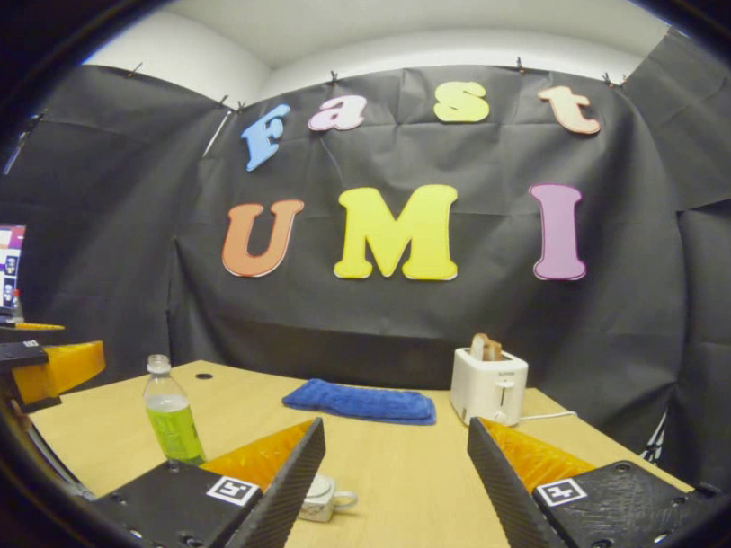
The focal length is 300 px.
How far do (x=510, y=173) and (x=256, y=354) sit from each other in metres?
1.039

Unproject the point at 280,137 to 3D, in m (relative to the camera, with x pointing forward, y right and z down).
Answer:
(1.072, -0.381, -0.661)

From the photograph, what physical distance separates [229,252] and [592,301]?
1.191m

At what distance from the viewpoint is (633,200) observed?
556mm

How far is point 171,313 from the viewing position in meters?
1.006

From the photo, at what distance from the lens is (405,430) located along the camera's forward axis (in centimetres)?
50.8

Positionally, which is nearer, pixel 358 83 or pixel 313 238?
pixel 313 238

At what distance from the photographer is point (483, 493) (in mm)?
265

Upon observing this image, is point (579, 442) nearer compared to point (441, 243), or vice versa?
point (579, 442)

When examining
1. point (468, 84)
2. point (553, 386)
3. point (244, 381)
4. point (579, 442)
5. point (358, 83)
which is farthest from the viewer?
point (358, 83)

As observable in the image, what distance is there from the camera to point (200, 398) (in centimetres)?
58.6

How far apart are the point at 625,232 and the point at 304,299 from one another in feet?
3.258

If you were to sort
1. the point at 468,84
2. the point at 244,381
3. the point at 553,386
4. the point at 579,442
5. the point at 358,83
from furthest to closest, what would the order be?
1. the point at 358,83
2. the point at 468,84
3. the point at 244,381
4. the point at 553,386
5. the point at 579,442

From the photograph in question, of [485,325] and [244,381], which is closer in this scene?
[485,325]

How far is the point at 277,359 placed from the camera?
87.2cm

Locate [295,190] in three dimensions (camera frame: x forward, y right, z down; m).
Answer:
(0.972, -0.254, -0.336)

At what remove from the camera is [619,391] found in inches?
19.98

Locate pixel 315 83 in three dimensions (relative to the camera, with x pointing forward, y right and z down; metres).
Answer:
(1.140, -0.293, -1.100)

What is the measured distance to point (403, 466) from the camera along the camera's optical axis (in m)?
0.368

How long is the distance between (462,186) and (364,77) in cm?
82.0

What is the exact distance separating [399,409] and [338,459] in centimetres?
23.2

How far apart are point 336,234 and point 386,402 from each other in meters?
0.565

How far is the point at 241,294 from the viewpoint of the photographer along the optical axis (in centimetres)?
94.1
